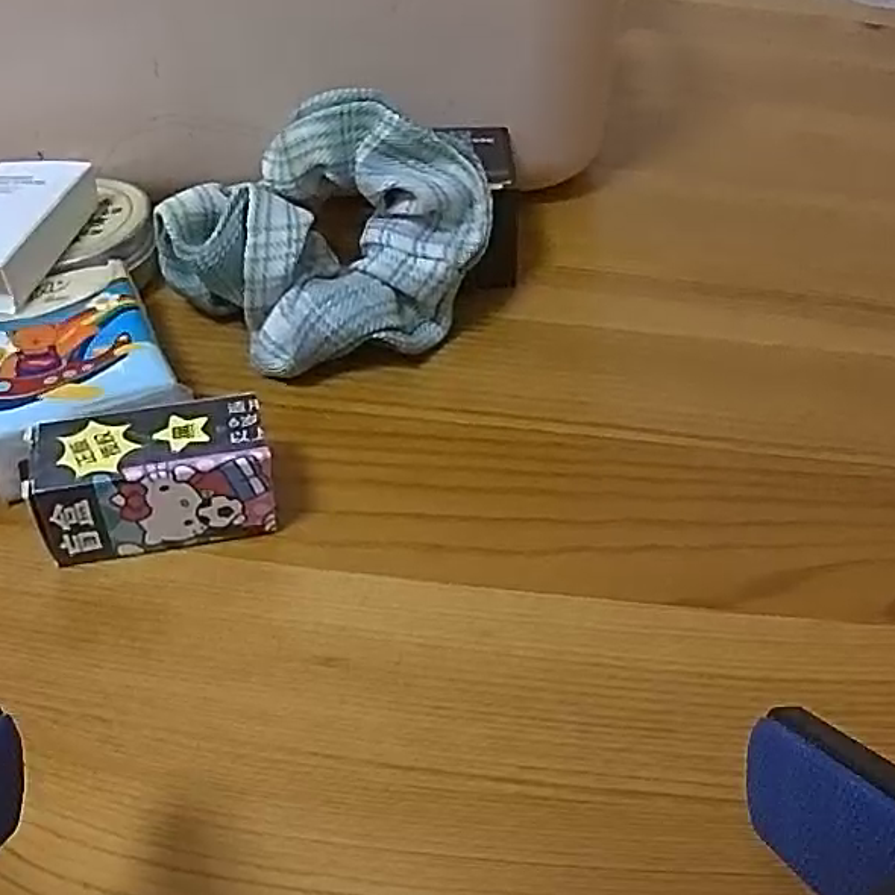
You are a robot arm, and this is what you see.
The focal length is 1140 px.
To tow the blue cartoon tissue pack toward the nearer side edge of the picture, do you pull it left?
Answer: yes
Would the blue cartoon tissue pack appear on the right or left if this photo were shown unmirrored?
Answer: left
